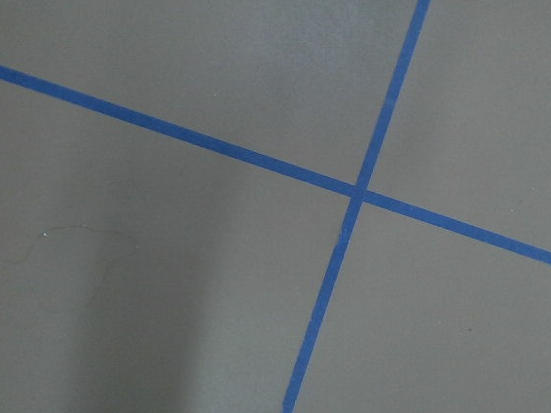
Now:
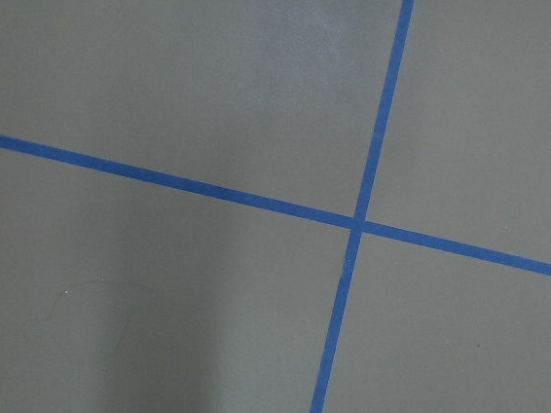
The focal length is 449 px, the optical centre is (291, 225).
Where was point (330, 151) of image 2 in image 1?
[338, 114]
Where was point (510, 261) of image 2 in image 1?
[512, 247]
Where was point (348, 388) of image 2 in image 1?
[333, 361]
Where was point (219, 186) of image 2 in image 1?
[218, 139]
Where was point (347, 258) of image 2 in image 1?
[344, 227]
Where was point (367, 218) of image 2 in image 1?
[369, 188]
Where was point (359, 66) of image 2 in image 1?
[377, 27]
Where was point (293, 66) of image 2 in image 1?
[307, 20]
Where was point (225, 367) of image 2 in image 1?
[207, 328]
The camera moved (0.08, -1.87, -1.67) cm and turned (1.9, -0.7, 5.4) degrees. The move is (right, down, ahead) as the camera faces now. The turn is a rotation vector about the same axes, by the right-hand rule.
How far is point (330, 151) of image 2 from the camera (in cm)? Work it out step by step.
Same point in image 1: (338, 114)
Lens distortion: small
With the camera's turn undone = (338, 114) rotated by (-1.9, 0.7, -5.4) degrees = (333, 125)
Shift in y = 125 − 151 = -26 px
Pixels from centre = 125 − 225 = -100 px
Depth = (focal length × move down − pixels from centre × move ahead) ÷ shift = (449 × (-1.87) − (-100) × (-1.67)) ÷ (-26) = (-839.63 − 167) ÷ (-26) = -1006.63 ÷ (-26) = 38.7 cm
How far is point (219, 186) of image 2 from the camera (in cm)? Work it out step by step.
Same point in image 1: (218, 139)
Lens distortion: small
With the camera's turn undone = (218, 139) rotated by (-1.9, 0.7, -5.4) degrees = (217, 161)
Shift in y = 161 − 186 = -25 px
Pixels from centre = 161 − 225 = -64 px
Depth = (focal length × move down − pixels from centre × move ahead) ÷ shift = (449 × (-1.87) − (-64) × (-1.67)) ÷ (-25) = (-839.63 − 106.88) ÷ (-25) = -946.51 ÷ (-25) = 37.9 cm
